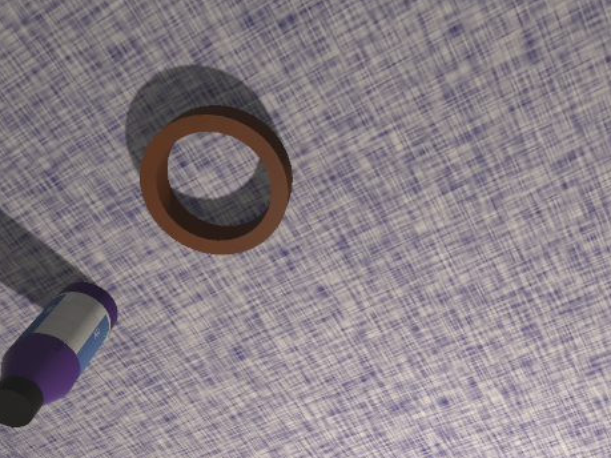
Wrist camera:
Which of these is closer to the viewer: the spot at pixel (521, 137) or the spot at pixel (340, 300)?
1: the spot at pixel (340, 300)
2: the spot at pixel (521, 137)
Answer: 2
Estimate depth: the bottle at (52, 353).
1: 1.8 in
2: 16.3 in
3: 3.8 in
4: 7.8 in
Answer: 2
What's the distance between the spot at pixel (55, 244) and the bottle at (52, 353)?
1: 3.7 in
2: 6.7 in
3: 12.0 in
Answer: 1
What's the z-distance of the spot at pixel (55, 244) from the camera?
1: 11.1 in
2: 31.6 in
3: 18.7 in
Answer: 3
Depth comparison between the spot at pixel (56, 449) and the spot at pixel (462, 361): which is farther?
1: the spot at pixel (462, 361)
2: the spot at pixel (56, 449)
Answer: 2
What depth would a depth sensor at the camera report for the spot at pixel (95, 120)?
1: 9.8 in
2: 17.0 in
3: 51.3 in
4: 29.5 in
Answer: 2
What's the distance from my viewpoint to the spot at pixel (93, 421)?
1: 43.0 in
2: 21.5 in
3: 30.4 in
4: 60.9 in
Answer: 2
Estimate, in the real 3D scene, the distance from the spot at pixel (95, 120) to the spot at pixel (340, 300).
1: 8.3 in
2: 46.0 in
3: 26.0 in
4: 14.7 in
Answer: 1
